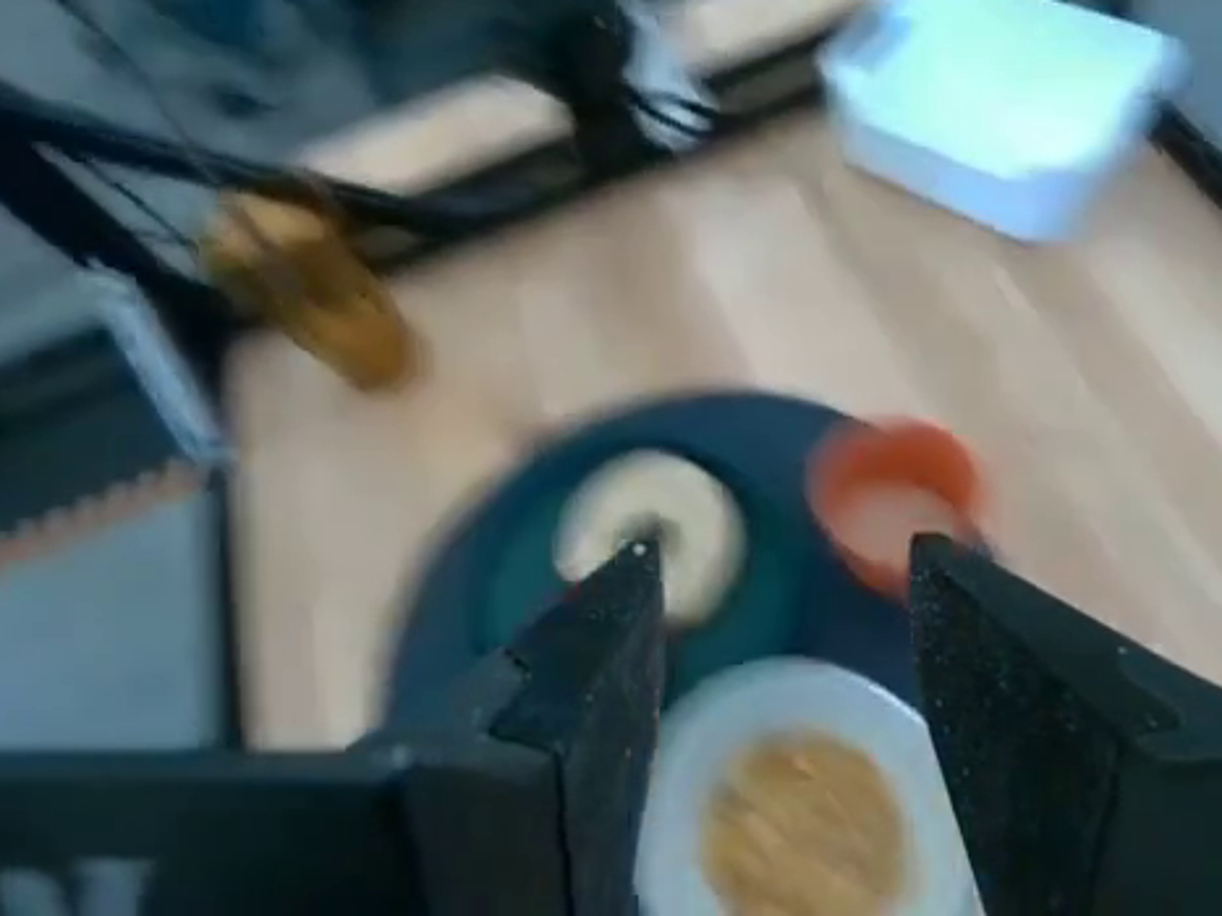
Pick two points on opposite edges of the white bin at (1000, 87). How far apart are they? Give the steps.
Real size ~ 21.8 cm
Edge pixels: (843, 29), (1129, 153)
Size in pixels = sqrt((1129 - 843)**2 + (153 - 29)**2) = 312 px
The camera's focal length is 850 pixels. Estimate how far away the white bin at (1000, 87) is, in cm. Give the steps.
Depth = focal length * real size / size in pixels = 850 * 21.8 / 312 = 59.4 cm
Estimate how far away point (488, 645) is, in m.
0.520
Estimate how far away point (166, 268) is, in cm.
63.5
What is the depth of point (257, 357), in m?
0.683
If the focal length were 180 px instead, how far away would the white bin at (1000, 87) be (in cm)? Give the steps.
Depth = focal length * real size / size in pixels = 180 * 21.8 / 312 = 12.6 cm
